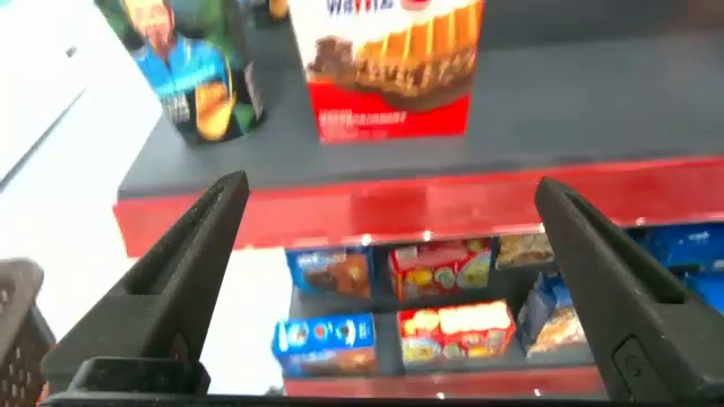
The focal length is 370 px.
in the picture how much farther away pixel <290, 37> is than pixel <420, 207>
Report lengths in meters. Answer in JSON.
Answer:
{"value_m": 0.120}
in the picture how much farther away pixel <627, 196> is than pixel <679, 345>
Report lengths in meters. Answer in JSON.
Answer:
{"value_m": 0.152}
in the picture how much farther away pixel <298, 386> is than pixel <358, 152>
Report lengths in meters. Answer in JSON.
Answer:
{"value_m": 0.286}
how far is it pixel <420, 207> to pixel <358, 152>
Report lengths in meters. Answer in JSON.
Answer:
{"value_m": 0.053}
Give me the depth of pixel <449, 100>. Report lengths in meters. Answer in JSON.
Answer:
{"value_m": 0.219}
